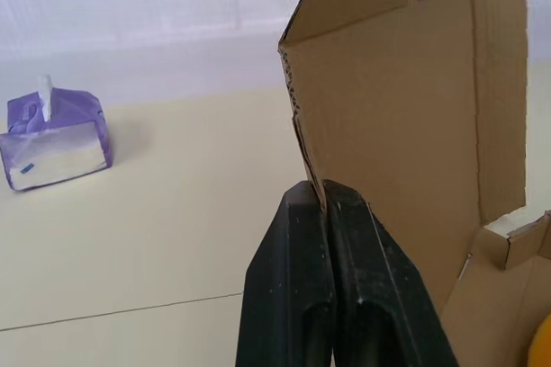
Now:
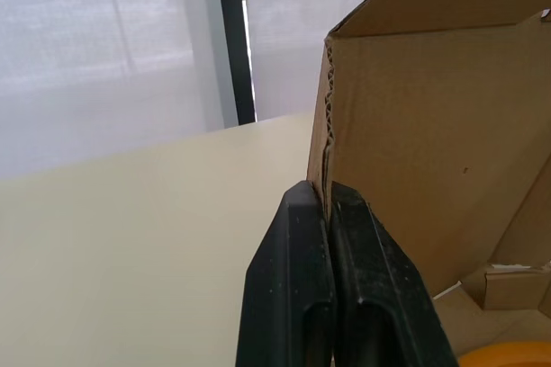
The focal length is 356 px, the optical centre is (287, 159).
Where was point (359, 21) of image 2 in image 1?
on the gripper
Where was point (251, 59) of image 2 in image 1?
hidden
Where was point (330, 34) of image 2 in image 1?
on the gripper
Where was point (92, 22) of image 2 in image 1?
out of view
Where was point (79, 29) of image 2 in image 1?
out of view
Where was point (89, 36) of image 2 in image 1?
out of view
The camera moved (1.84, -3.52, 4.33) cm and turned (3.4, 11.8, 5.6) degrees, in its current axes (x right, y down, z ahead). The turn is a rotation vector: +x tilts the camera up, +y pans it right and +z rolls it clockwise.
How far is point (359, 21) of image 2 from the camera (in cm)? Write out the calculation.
Same point in image 1: it moves with the camera, so can't triangulate
Estimated depth ~ 8.5 cm
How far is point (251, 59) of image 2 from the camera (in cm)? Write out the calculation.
Same point in image 1: hidden, so can't triangulate
Estimated depth ~ 71.2 cm
